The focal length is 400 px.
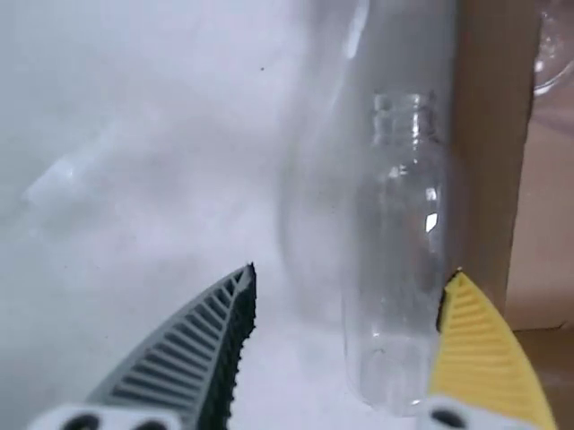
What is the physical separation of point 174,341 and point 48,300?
0.110 metres

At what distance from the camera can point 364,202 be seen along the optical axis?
15.5cm

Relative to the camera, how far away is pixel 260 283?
17.1 cm

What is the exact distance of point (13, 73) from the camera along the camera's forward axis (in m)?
0.135

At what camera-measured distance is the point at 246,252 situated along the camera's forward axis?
16.4 centimetres

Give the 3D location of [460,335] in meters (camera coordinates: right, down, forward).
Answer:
(0.041, 0.028, 0.097)

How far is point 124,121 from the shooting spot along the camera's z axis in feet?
0.463

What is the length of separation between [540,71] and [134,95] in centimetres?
13.5

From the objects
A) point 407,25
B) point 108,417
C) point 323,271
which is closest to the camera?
point 108,417

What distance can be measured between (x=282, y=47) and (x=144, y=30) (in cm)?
4.4

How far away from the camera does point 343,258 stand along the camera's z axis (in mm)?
165

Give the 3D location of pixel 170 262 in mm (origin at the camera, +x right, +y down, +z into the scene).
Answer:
(-48, 19, 167)

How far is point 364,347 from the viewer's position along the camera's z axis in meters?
0.184

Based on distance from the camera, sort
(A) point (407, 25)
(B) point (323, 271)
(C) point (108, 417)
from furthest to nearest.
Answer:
(B) point (323, 271), (A) point (407, 25), (C) point (108, 417)

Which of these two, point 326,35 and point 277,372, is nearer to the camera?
point 326,35

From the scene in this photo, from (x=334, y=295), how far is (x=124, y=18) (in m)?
0.128

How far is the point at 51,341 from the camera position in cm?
18.4

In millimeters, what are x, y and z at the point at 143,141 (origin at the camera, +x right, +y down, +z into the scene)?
(-51, -27, 144)

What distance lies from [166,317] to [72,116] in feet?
0.295

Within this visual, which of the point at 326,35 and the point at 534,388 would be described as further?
the point at 326,35

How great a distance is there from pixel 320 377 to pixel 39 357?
5.18 inches

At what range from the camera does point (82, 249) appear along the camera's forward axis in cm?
16.3
